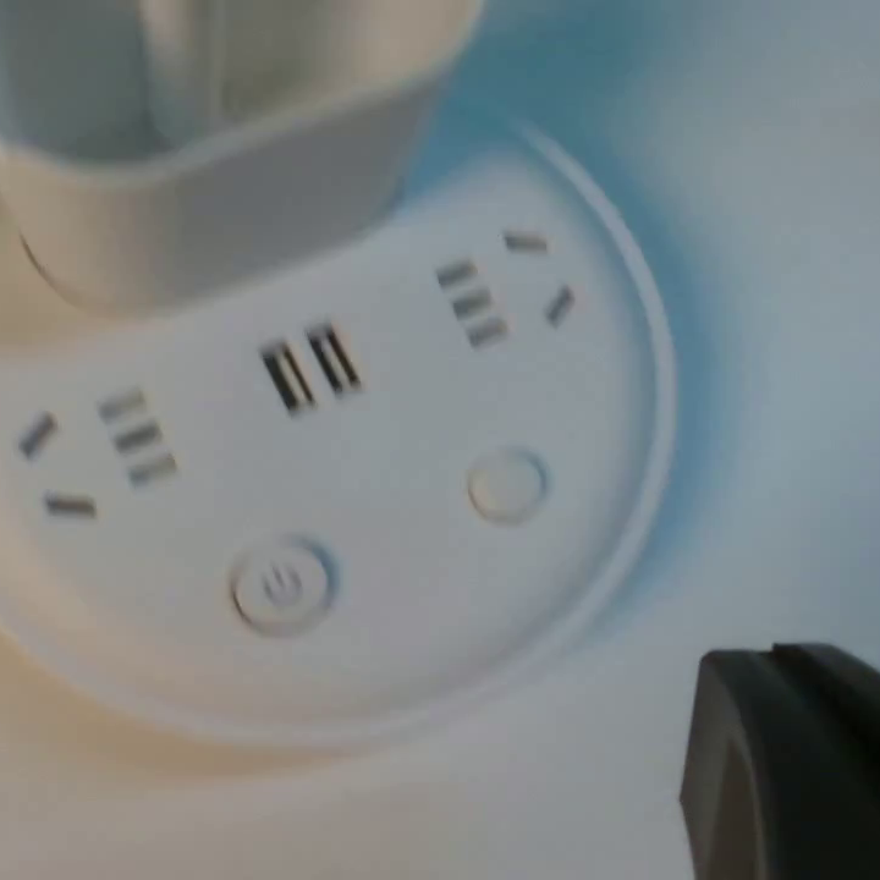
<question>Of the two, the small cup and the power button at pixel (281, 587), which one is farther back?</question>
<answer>the power button</answer>
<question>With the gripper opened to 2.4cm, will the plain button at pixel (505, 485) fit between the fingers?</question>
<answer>yes</answer>
